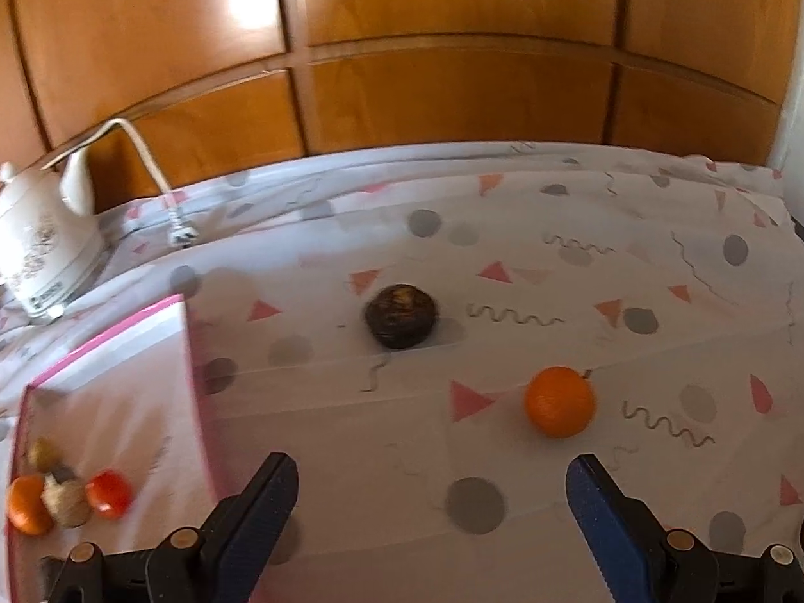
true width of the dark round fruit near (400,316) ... 4.4 cm.
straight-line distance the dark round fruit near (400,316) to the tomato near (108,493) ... 21.1 cm.
